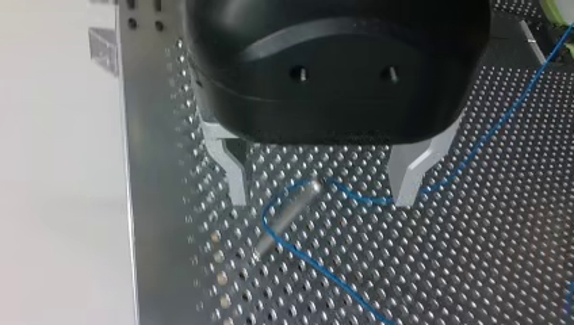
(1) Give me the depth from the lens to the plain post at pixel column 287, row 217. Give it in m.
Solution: 0.32 m
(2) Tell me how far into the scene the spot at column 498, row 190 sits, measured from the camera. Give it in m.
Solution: 0.55 m
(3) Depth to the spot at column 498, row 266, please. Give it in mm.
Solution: 493 mm
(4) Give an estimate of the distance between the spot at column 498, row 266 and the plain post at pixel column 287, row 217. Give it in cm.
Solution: 31 cm
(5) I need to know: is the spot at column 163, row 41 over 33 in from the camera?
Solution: no
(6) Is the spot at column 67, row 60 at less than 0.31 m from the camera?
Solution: no
